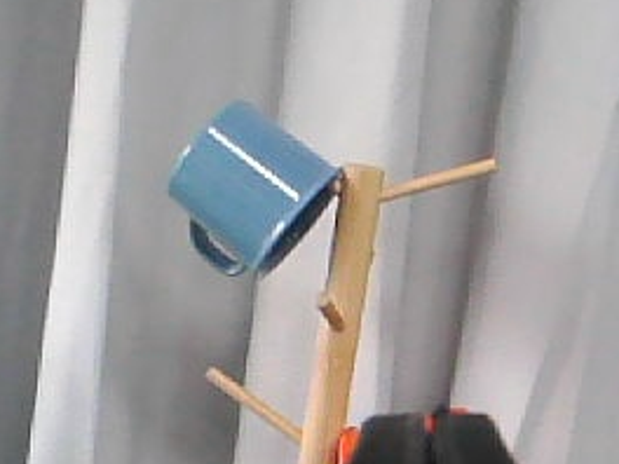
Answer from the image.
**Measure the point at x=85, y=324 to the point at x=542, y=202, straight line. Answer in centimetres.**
Approximately 30.1 cm.

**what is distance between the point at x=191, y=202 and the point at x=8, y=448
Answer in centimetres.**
That's roughly 30.7 cm.

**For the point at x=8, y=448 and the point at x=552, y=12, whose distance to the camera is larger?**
That would be the point at x=8, y=448.

